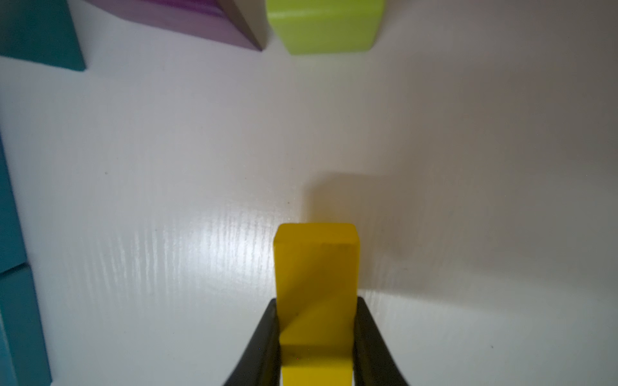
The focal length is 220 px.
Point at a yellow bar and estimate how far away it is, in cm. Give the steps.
Location: (307, 342)
Edge pixels: (276, 304), (356, 304)
Apparent size = 356 - 276 = 80 px
Physical size ≈ 2.8 cm
Distance from the camera = focal length × physical size / apparent size = 220 × 2.8 / 80 = 7.7 cm
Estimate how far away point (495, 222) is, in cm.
9.6
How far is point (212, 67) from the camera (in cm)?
8.8
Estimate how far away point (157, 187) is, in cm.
10.3
